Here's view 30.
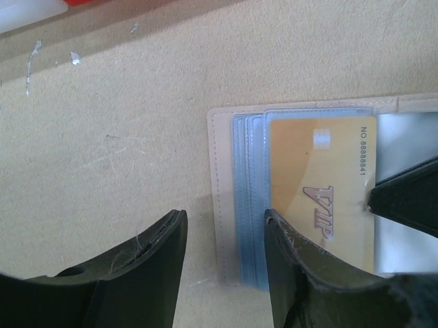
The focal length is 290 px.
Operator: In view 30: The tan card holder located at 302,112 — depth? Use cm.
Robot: ~14.8 centimetres
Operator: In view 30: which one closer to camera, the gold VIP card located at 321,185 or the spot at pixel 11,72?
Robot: the gold VIP card located at 321,185
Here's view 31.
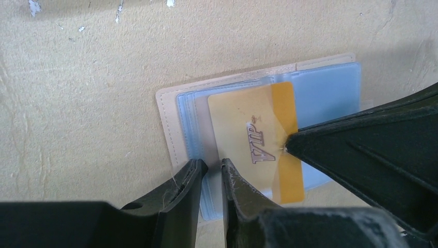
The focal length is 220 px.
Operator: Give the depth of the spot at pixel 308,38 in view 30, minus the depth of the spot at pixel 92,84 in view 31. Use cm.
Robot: 2.4 centimetres
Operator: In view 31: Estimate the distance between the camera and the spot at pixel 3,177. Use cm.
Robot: ~12.4 centimetres
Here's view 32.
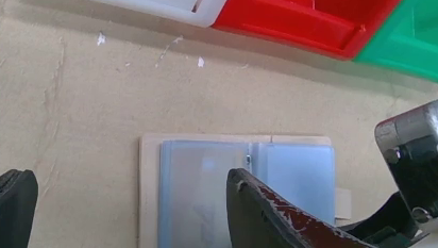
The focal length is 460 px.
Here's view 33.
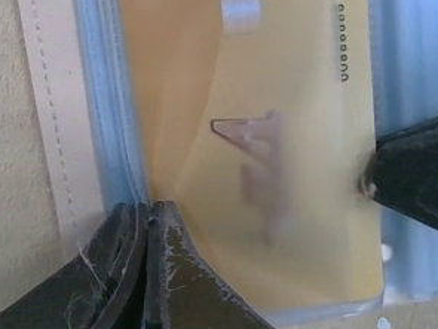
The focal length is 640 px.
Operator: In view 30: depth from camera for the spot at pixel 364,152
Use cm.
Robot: ~14.5 centimetres
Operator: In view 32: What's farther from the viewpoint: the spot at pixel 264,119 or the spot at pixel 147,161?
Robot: the spot at pixel 264,119
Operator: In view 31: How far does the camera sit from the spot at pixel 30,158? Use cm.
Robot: ~12.7 centimetres
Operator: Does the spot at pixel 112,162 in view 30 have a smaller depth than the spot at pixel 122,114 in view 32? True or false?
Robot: true
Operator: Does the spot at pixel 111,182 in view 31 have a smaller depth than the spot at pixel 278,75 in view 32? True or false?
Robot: true
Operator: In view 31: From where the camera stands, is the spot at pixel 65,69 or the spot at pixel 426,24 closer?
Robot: the spot at pixel 65,69
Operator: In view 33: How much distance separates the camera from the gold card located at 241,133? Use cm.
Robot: ~14.6 centimetres
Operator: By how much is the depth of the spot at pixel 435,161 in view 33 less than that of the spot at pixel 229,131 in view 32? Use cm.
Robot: 17.3 centimetres
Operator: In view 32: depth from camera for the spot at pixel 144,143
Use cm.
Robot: ~27.8 centimetres
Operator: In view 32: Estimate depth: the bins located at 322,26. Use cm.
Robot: ~31.3 centimetres
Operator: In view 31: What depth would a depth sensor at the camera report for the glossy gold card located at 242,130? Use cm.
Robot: ~15.0 centimetres
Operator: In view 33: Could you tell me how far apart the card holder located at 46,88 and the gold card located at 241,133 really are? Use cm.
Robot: ~4.6 centimetres
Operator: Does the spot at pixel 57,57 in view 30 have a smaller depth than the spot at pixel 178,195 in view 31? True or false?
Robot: false
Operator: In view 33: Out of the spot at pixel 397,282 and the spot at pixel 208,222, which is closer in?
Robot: the spot at pixel 208,222
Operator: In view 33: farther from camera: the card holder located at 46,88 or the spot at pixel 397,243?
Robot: the spot at pixel 397,243
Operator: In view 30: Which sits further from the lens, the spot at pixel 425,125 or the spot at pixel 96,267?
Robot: the spot at pixel 425,125
